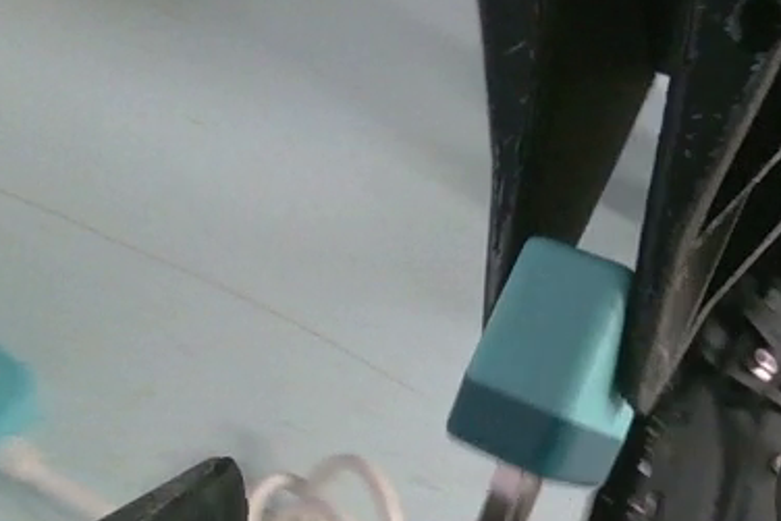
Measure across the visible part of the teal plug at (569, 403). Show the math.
Physical size ≈ 3.3 cm
Edges: (470, 366), (627, 425)
Size in pixels = √((627 − 470)² + (425 − 366)²) = 168 px
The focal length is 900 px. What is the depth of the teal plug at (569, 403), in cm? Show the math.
Depth = focal length × physical size / size in pixels = 900 × 3.3 / 168 = 17.7 cm
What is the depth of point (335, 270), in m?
0.394
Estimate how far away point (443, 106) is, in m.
0.449
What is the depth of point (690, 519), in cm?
43.2
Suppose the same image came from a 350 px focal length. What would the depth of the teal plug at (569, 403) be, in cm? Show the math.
Depth = focal length × physical size / size in pixels = 350 × 3.3 / 168 = 6.9 cm
